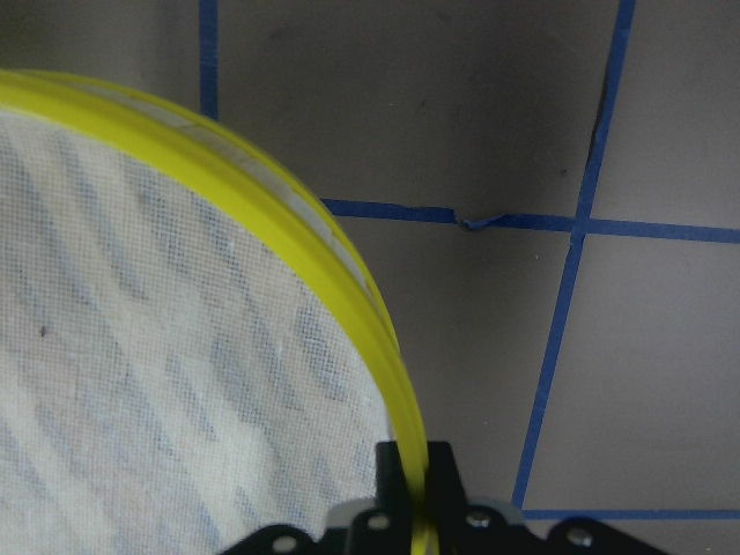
The real-world distance between the spot at (91, 45) and the spot at (413, 106) is approximately 182 mm.
The spot at (515, 237) sits 350 mm from the camera.
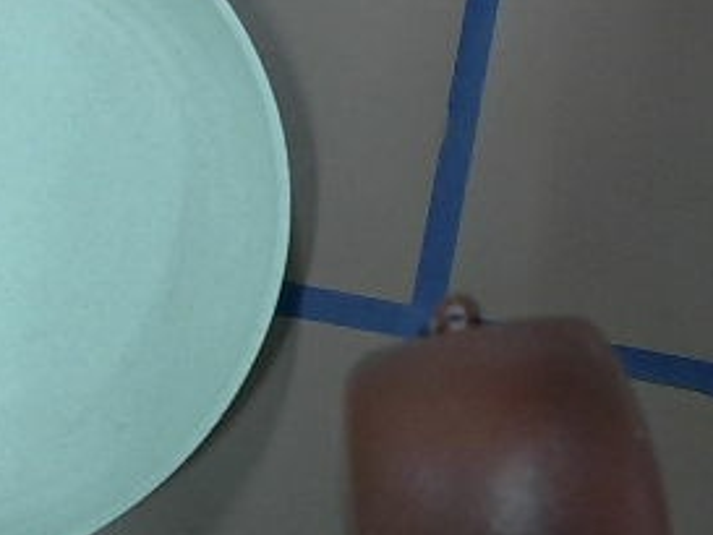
The real-world distance between the spot at (32, 301) and the spot at (3, 22) is approximately 81 mm.
The spot at (332, 324) sits 351 mm from the camera.
